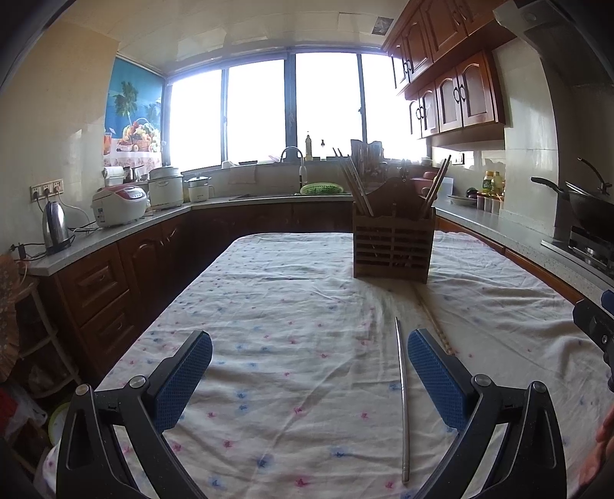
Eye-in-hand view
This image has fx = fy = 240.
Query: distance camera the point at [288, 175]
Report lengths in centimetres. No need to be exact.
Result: About 186 centimetres from the camera.
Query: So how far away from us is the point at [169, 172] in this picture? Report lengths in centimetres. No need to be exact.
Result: Close to 138 centimetres.
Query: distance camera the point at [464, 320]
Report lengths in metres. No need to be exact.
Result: 0.30 metres from the camera.
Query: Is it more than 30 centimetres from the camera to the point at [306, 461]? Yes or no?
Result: No.
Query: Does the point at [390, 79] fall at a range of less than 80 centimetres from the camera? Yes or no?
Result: No.
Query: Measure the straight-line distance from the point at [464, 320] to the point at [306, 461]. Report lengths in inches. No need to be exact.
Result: approx 11 inches
